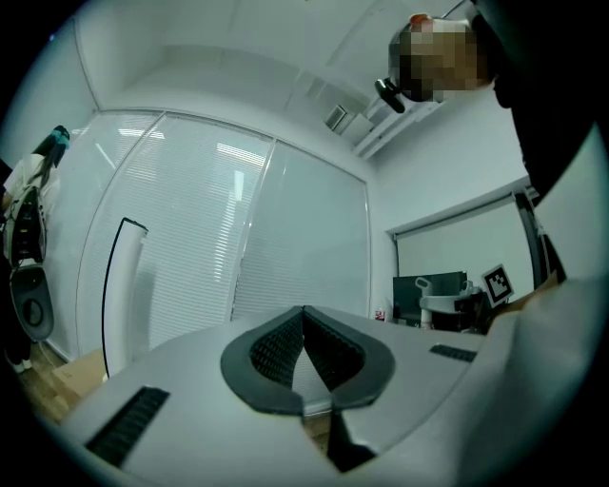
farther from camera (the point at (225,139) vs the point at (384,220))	point at (384,220)
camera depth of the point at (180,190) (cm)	72.7
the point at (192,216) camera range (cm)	74.4
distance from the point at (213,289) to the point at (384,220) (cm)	172.4
